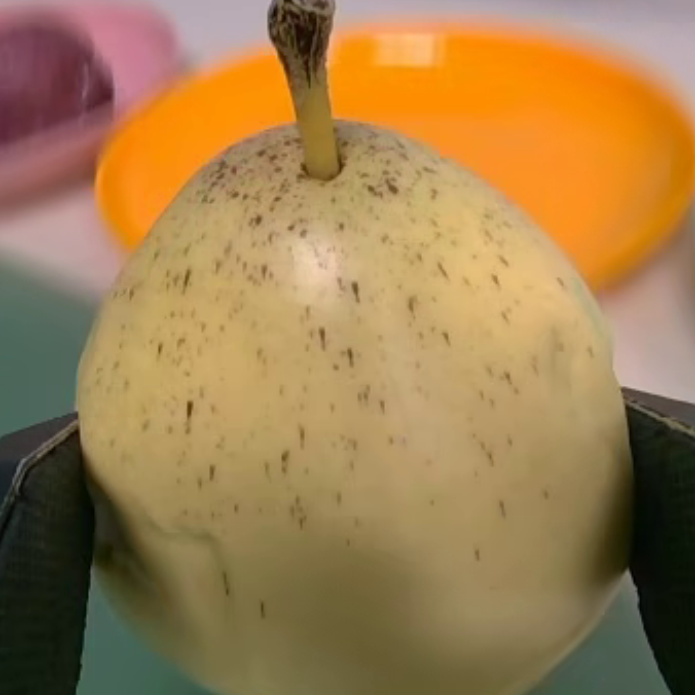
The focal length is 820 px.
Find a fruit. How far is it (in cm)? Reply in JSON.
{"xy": [354, 424], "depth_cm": 7.4}
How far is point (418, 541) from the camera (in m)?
0.074
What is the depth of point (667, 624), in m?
0.082
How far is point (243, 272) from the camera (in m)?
0.079
